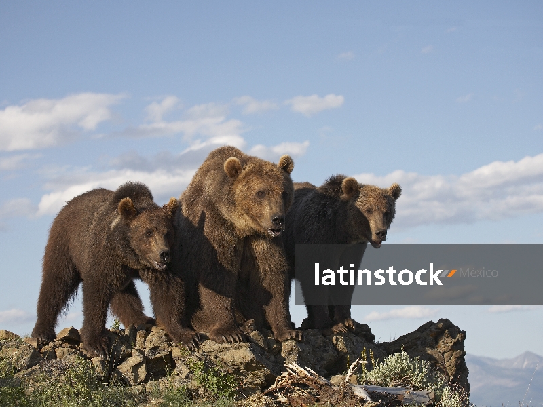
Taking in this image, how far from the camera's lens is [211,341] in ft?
39.1

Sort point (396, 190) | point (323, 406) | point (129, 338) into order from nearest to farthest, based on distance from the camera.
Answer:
point (323, 406) → point (129, 338) → point (396, 190)

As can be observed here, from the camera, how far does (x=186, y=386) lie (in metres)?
11.4

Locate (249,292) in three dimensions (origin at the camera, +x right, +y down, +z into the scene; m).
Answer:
(-0.38, 1.52, 12.83)

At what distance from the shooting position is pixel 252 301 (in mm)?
12818

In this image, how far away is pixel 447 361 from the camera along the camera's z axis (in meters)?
14.9

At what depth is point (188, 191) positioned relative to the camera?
513 inches

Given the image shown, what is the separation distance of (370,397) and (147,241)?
416 centimetres

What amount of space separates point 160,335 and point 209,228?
1914 millimetres

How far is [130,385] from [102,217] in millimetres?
2774

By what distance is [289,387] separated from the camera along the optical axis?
1109 cm

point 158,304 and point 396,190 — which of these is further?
point 396,190

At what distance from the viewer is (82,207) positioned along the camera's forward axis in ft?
42.8

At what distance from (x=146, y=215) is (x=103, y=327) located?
193 cm

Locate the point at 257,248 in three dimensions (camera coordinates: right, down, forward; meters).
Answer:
(-0.23, 0.75, 12.44)

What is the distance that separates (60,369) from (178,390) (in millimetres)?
1939

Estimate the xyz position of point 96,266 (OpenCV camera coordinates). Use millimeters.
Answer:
(-2824, 1011, 11989)

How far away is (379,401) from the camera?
10.7 metres

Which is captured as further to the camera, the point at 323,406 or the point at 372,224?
the point at 372,224

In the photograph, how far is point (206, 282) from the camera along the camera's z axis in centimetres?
1219

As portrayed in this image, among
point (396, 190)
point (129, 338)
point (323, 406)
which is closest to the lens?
point (323, 406)

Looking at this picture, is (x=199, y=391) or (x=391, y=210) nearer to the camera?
(x=199, y=391)

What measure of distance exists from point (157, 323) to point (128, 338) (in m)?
0.59
